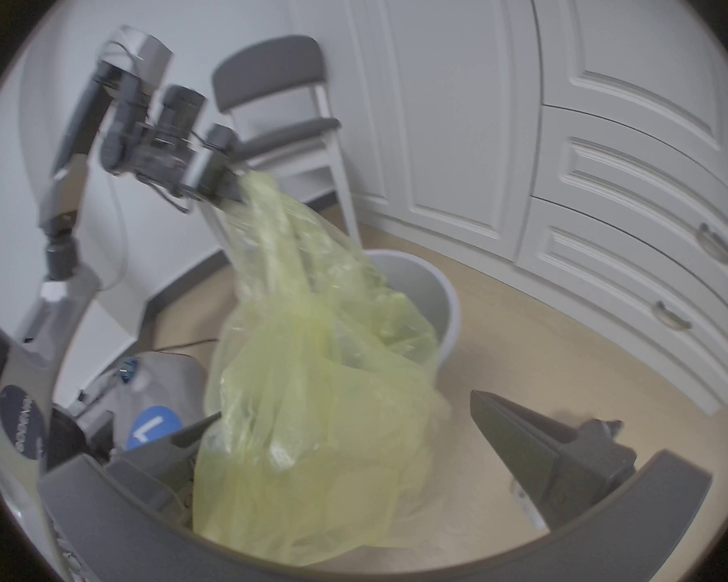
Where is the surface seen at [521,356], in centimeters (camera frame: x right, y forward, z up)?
(34.0, 37.4, -14.0)

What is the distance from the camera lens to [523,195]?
354 mm

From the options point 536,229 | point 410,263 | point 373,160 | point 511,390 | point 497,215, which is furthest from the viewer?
point 373,160

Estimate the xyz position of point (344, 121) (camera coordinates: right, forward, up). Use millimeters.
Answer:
(-71, 608, 589)

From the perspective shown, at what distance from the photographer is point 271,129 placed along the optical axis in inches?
29.91

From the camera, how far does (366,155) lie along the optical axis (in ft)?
2.12

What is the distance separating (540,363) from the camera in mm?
348

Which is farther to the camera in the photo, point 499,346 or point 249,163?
point 499,346

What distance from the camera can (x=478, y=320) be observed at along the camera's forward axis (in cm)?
46.5

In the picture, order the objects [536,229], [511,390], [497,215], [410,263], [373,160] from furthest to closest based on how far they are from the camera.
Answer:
[373,160] → [497,215] → [536,229] → [511,390] → [410,263]

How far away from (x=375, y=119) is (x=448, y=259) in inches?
19.41

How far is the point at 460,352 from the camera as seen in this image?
421 millimetres

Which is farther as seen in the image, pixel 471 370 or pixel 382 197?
pixel 382 197

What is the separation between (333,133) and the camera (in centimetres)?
36.6

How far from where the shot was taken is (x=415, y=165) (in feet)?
1.74

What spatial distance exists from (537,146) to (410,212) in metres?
0.43

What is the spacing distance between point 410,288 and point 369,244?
507 mm

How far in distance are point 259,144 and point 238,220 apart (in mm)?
255

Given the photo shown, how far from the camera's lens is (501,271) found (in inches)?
20.26

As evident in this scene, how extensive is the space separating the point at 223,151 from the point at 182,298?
993 mm

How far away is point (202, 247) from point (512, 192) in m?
1.17

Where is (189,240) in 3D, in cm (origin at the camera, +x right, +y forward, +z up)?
(-79.7, 77.5, 23.2)

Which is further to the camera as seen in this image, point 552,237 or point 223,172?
point 552,237
